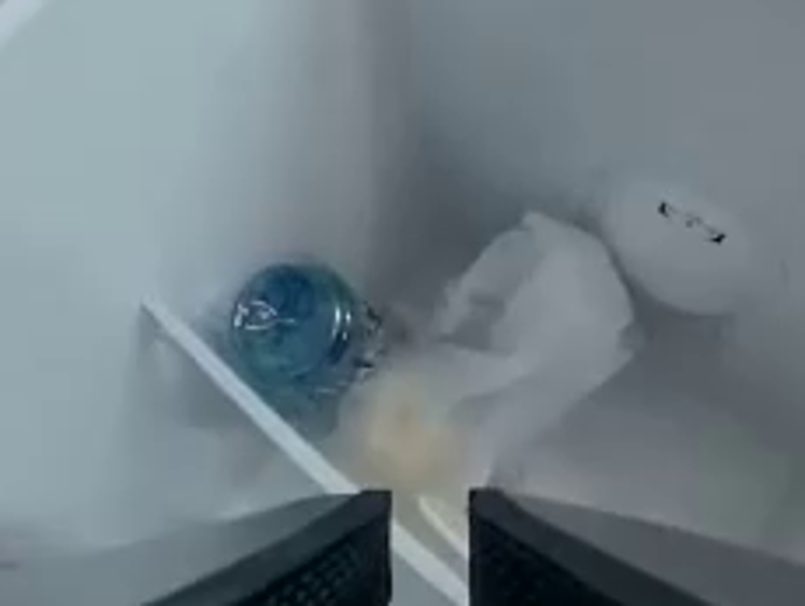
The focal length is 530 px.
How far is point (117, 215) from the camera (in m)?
0.222
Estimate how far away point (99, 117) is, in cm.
19.2
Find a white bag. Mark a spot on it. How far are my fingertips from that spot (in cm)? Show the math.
Where the fingertips would meet: pixel (388, 497), depth ~ 10.7 cm
White bag: pixel (533, 324), depth ~ 30.3 cm
Forward = object depth - fingertip depth = 30.3 - 10.7 = 19.6 cm
Right of the fingertips ~ 7.2 cm
Down from the fingertips ~ -0.9 cm
Straight-line distance = sqrt(forward**2 + right**2 + down**2) = sqrt(19.6**2 + 7.2**2 + (-0.9)**2) = 20.9 cm
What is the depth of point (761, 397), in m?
0.351
